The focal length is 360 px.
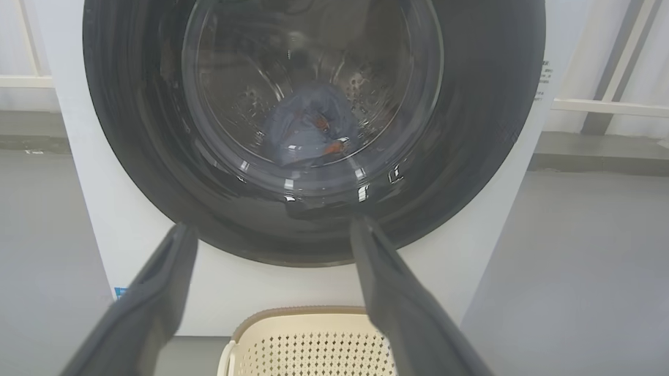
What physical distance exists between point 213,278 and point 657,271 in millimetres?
1087

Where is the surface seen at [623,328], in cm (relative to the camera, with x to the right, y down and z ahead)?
(58.5, 28.5, 77.3)

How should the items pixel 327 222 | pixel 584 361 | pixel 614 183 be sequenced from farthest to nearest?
pixel 614 183 → pixel 584 361 → pixel 327 222

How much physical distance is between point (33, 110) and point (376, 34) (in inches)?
53.15

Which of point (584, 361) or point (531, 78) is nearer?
point (531, 78)

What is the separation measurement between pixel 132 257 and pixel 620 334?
3.033 ft

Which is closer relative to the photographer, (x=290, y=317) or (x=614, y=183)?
(x=290, y=317)

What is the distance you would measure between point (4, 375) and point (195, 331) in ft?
1.03

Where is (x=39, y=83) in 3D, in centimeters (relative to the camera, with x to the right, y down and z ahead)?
(-98.0, -35.4, 105.3)

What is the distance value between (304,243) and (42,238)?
0.74 metres

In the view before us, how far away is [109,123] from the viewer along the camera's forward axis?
0.36 m

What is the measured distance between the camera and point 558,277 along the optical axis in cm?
89.6

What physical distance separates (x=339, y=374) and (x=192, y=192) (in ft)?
1.27

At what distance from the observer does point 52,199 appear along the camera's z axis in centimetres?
91.4

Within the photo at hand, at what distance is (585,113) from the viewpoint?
167.5cm

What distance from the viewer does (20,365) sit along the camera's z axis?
51.1cm

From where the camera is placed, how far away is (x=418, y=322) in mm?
72

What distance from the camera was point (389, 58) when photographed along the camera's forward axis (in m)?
0.43

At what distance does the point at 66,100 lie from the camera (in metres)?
0.38

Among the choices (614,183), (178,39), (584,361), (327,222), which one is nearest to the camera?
(178,39)

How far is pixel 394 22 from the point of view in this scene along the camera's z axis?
0.40 metres

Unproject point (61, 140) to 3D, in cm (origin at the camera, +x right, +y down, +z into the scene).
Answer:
(-89.3, -15.6, 105.6)

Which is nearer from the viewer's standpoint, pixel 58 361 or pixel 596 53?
pixel 58 361
